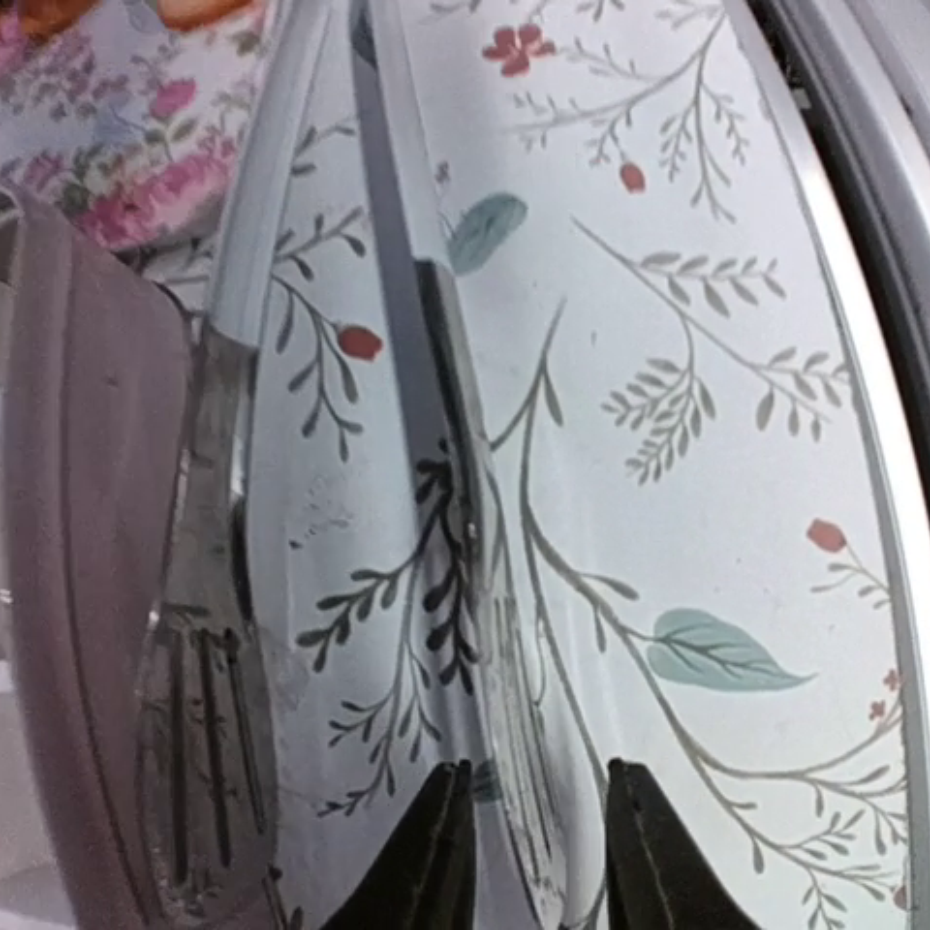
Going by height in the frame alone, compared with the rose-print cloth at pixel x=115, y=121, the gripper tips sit lower.
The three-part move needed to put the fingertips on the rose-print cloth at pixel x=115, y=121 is 12 cm to the left, 11 cm up and 11 cm forward.
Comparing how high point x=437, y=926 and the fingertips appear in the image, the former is lower.
